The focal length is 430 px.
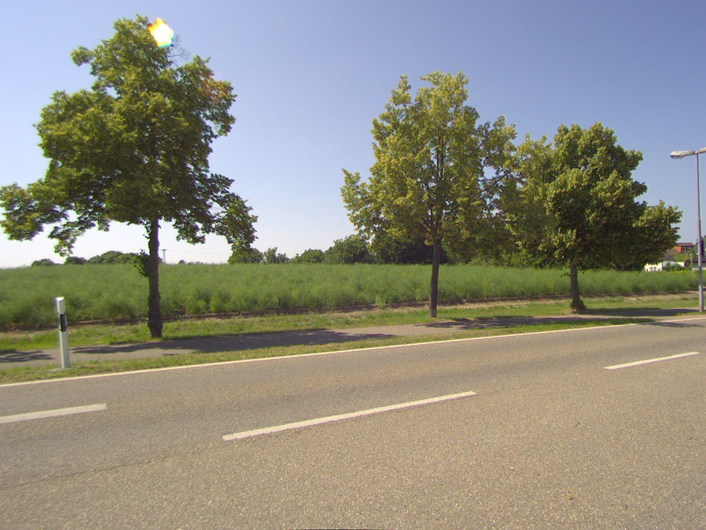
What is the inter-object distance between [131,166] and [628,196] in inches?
797

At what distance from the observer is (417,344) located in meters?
8.50

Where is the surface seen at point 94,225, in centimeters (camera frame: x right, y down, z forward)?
(-788, -115, 1304)

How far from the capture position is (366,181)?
14609 mm

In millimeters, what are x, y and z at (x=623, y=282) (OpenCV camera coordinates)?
(20017, 1279, 32692)

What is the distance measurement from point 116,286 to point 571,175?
2209 cm

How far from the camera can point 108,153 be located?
380 inches

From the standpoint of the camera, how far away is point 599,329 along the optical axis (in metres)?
11.1

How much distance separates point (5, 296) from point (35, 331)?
20.4ft

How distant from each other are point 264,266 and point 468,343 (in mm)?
31577

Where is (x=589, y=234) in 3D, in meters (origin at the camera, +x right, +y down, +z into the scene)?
(10.51, -1.30, 19.61)

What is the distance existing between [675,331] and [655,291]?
27.5 metres

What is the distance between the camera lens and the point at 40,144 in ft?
30.4

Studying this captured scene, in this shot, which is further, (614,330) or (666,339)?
(614,330)

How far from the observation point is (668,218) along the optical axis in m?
18.7

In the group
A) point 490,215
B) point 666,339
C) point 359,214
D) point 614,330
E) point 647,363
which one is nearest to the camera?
point 647,363

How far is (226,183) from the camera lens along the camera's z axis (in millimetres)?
12408

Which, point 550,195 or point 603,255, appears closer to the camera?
point 550,195

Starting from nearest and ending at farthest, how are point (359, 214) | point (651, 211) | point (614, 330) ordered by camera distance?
point (614, 330) < point (359, 214) < point (651, 211)

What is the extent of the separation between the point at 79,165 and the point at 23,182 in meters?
1.24

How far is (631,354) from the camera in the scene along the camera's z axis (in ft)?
26.1

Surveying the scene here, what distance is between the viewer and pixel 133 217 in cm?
978
